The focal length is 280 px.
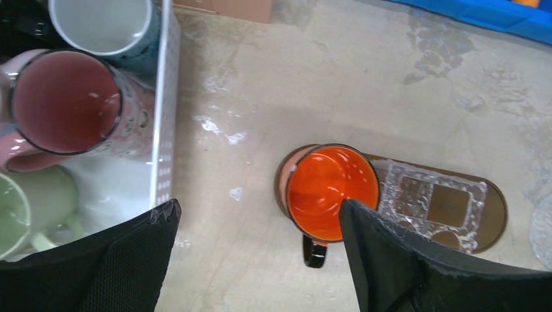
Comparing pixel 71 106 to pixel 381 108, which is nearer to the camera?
pixel 71 106

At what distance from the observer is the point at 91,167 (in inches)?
13.15

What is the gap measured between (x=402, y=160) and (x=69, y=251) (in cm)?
37.1

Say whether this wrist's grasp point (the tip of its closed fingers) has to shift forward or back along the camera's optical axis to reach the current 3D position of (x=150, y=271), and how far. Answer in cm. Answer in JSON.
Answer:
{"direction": "back", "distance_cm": 3.5}

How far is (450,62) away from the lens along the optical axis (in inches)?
14.96

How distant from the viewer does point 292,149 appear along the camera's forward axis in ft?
1.180

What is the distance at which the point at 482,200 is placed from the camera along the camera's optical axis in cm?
27.0

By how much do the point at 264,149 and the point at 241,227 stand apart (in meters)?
0.103

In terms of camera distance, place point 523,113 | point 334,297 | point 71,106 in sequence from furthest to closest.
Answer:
point 523,113 > point 334,297 > point 71,106

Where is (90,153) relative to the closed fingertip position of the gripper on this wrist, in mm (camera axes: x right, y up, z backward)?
(-146, 29, -76)

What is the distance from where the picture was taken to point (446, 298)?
0.064 meters

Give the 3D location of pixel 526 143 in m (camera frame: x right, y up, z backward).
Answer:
(0.350, 0.021, -0.392)

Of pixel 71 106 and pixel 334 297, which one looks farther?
pixel 334 297

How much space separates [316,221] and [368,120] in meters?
0.162

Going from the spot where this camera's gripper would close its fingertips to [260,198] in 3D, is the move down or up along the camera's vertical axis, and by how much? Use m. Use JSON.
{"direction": "down", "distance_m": 0.026}

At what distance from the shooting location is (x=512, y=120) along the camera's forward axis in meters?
0.390

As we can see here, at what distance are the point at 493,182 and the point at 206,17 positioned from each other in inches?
17.58

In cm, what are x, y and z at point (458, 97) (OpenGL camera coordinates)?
(24.6, 8.4, -38.2)

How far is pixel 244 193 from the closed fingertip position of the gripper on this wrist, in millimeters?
211

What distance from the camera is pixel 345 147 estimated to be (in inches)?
9.89

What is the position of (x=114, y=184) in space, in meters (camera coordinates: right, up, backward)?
(-0.202, -0.032, -0.337)

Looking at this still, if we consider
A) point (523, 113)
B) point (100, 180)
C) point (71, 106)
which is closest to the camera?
point (71, 106)

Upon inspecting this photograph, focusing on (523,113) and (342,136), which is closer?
(342,136)

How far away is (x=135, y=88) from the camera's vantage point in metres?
0.254

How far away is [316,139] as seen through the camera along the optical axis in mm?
363

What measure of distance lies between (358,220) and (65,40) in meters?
0.286

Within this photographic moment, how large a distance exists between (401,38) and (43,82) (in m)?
0.398
